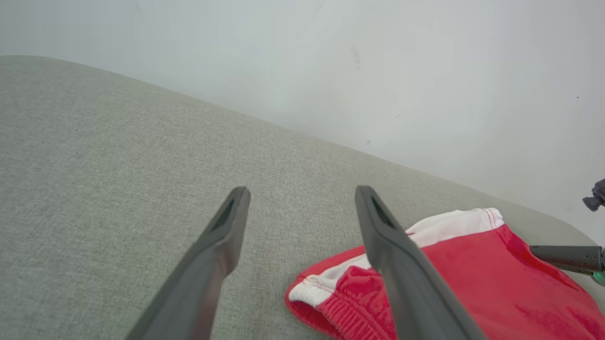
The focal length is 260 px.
### What distance separates the shorts located at (x=490, y=284) from the camera? No need to be exact.
approx. 23 cm

### distance from camera to the white wall located at (x=382, y=48)? No need to be exact.
approx. 50 cm

### Does the camera see the spot at pixel (x=485, y=129) at a greater distance than the spot at pixel (x=139, y=71)? (yes/no)
yes

### Check whether the spot at pixel (x=343, y=296) lies at a greater depth than the spot at pixel (x=86, y=155). (yes/no)
no

